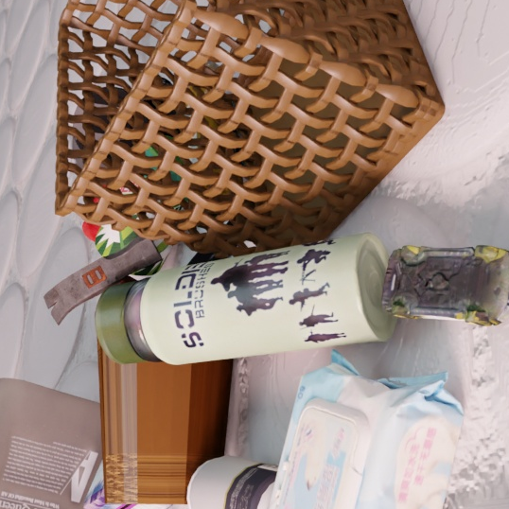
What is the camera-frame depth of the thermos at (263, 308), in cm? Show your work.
Opposite edges: (94, 321), (383, 285)
Physical size across the line of sight ~ 21.9 cm
Size in pixels = sqrt((383 - 94)**2 + (321 - 285)**2) = 291 px
Focal length ~ 870 px
Distance = focal length * physical size / size in pixels = 870 * 21.9 / 291 = 65.5 cm
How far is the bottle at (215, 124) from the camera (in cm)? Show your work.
Opposite edges: (221, 62), (208, 177)
Physical size across the line of sight ~ 11.8 cm
Size in pixels = sqrt((221 - 208)**2 + (177 - 62)**2) = 116 px
Distance = focal length * physical size / size in pixels = 870 * 11.8 / 116 = 88.5 cm
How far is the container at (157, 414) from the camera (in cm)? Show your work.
Opposite edges: (162, 363), (162, 504)
Physical size across the line of sight ~ 12.6 cm
Size in pixels = 504 - 363 = 141 px
Distance = focal length * physical size / size in pixels = 870 * 12.6 / 141 = 77.7 cm
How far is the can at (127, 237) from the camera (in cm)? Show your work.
Opposite edges: (173, 172), (105, 258)
Physical size across the line of sight ~ 12.3 cm
Size in pixels = sqrt((173 - 105)**2 + (258 - 172)**2) = 110 px
Distance = focal length * physical size / size in pixels = 870 * 12.3 / 110 = 97.3 cm
